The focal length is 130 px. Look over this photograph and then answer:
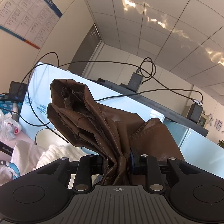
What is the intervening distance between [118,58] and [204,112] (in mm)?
3352

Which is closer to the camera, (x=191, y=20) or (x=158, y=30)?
(x=191, y=20)

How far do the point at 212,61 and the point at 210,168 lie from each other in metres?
2.662

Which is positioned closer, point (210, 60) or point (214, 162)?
point (214, 162)

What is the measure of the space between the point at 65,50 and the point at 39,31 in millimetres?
946

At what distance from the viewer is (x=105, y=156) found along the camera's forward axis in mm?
103

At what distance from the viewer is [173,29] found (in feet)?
5.896

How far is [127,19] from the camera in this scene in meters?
2.191

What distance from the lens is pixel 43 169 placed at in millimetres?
74

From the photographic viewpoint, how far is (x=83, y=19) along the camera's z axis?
2.326 metres

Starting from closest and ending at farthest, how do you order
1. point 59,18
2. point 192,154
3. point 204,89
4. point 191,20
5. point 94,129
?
point 94,129, point 192,154, point 191,20, point 59,18, point 204,89

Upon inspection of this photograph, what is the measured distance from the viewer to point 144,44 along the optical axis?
2.994m

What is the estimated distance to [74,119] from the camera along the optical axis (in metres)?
0.102

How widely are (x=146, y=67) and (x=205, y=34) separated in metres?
2.514

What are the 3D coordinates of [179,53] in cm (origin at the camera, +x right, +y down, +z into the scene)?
(154.7, -138.0, 247.5)

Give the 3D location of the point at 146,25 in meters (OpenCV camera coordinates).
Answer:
(0.667, -1.768, 2.124)

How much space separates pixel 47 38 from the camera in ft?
5.771

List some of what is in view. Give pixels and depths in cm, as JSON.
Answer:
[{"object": "brown garment", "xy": [91, 124], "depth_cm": 10.5}, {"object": "cream knitted cloth", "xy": [53, 153], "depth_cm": 22.9}]
